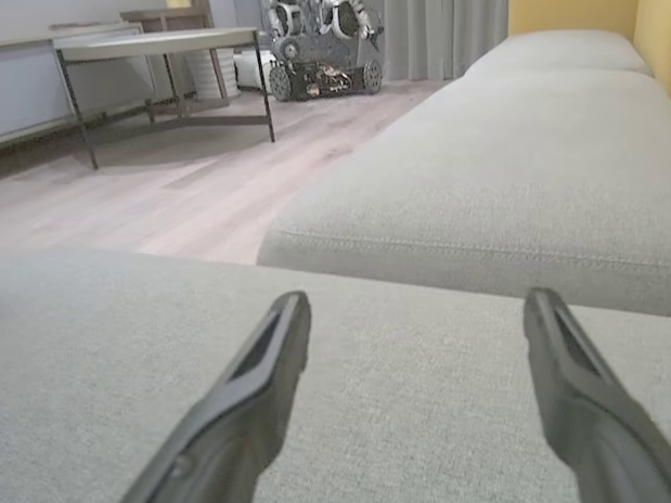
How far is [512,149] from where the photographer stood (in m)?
0.702

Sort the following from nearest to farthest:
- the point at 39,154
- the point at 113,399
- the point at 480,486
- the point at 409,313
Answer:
the point at 480,486 → the point at 113,399 → the point at 409,313 → the point at 39,154

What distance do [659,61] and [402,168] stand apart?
116.7 centimetres

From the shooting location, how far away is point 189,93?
129.48 inches

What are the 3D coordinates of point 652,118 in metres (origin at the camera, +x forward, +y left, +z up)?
(0.830, -0.525, 0.223)

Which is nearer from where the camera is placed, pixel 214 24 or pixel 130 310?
pixel 130 310

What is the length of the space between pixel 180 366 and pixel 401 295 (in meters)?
0.154

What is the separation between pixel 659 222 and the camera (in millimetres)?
500

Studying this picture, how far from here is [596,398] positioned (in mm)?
74

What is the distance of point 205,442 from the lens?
0.075m

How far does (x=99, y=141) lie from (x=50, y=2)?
0.681 metres

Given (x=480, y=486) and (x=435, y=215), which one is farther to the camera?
(x=435, y=215)

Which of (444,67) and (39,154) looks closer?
(39,154)

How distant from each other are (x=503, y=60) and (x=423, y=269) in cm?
138.5

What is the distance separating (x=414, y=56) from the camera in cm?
366.4

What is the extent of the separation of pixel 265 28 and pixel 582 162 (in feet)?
11.667

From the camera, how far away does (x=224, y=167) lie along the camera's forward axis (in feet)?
6.917

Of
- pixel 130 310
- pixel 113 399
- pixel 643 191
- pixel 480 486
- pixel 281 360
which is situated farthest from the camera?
pixel 643 191

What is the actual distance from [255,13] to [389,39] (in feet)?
3.116

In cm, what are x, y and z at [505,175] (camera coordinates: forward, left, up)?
(61.5, -20.2, 9.1)

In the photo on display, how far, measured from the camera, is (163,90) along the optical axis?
9.751 feet

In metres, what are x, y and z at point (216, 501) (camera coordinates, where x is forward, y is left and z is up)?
(0.069, 0.015, -0.032)

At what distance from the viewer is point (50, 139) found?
115.57 inches
